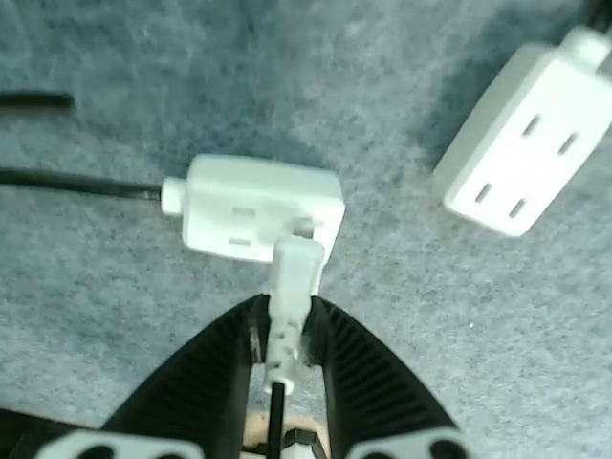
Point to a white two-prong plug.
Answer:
[292,273]

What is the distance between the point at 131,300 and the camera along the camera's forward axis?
0.189m

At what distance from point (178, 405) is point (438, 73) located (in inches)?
4.30

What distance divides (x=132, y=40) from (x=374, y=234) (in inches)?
3.93

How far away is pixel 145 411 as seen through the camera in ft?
0.265

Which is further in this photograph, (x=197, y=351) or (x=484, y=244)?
(x=484, y=244)

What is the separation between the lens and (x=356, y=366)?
0.098 metres

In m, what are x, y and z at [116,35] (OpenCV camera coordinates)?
(-0.058, -0.056, 0.125)

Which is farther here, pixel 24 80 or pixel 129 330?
pixel 129 330

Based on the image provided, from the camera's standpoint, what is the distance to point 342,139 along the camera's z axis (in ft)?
0.455

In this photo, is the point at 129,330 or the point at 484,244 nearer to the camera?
the point at 484,244

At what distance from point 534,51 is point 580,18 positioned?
1.9cm

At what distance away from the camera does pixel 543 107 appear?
0.111 metres

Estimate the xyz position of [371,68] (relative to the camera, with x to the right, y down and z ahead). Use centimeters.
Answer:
(1.6, -4.7, 12.6)

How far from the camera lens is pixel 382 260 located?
16.7 centimetres

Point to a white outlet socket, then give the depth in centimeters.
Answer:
(251,209), 13.1 centimeters

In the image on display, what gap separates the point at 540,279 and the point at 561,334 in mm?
36

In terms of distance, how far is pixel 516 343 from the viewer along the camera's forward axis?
0.622 feet

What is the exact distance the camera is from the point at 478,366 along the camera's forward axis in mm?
200
